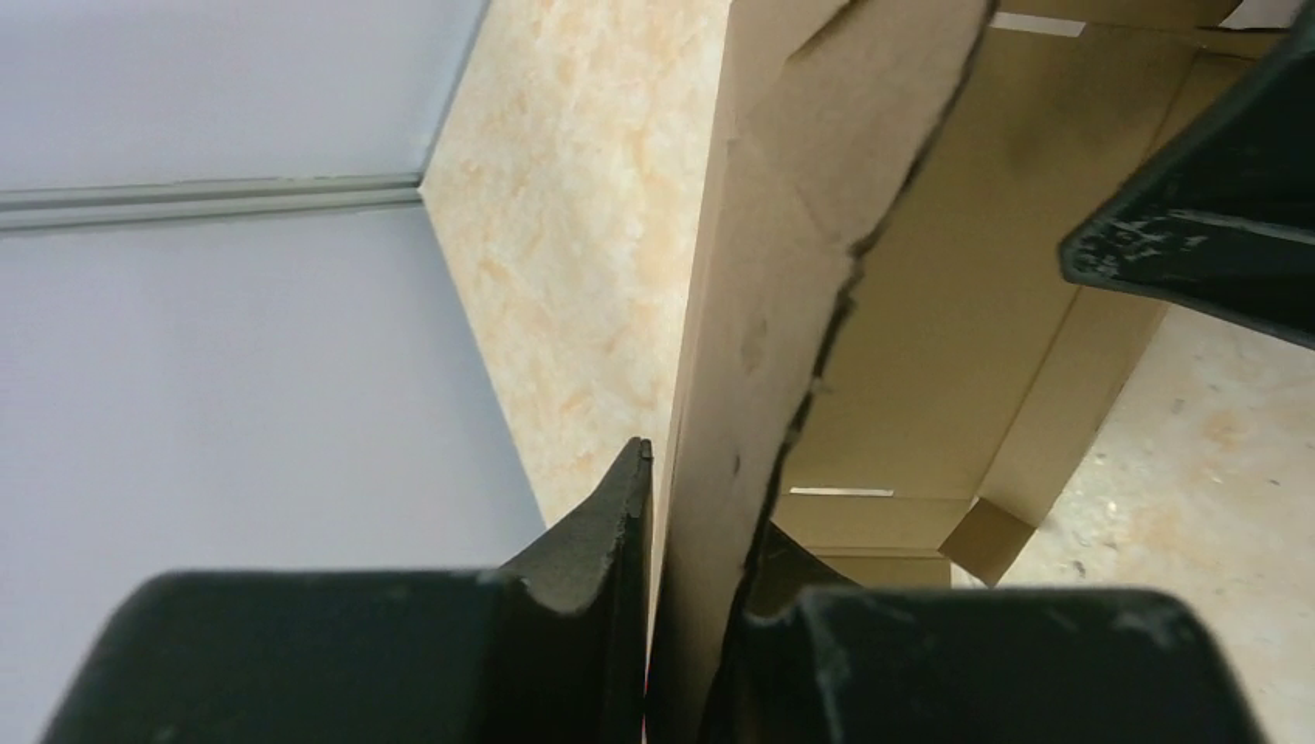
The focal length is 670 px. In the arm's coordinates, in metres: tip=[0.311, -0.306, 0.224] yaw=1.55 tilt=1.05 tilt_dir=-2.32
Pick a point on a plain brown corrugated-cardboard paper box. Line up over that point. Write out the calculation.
Plain brown corrugated-cardboard paper box: pixel (983, 355)
Going straight down, the gripper lands at: (1039, 350)
Gap right in the picture ~ -0.014 m
Gap up in the picture ~ -0.002 m
Picture right, in the arm's axes = (cos(yaw), sin(yaw)) = (cos(1.55), sin(1.55)) = (0.021, 1.000)
Picture up, in the arm's axes = (-sin(yaw), cos(yaw)) = (-1.000, 0.021)
Move = gap right * picture right + gap up * picture up = -0.014 * (0.021, 1.000) + (-0.002) * (-1.000, 0.021) = (0.002, -0.014) m
Goal = tip + move = (0.311, -0.306) + (0.002, -0.014) = (0.313, -0.320) m
Length of the move = sqrt(0.002**2 + (-0.014)**2) = 0.014 m
Lined up before the move (within 0.02 m)? 0.014 < 0.02, so yes
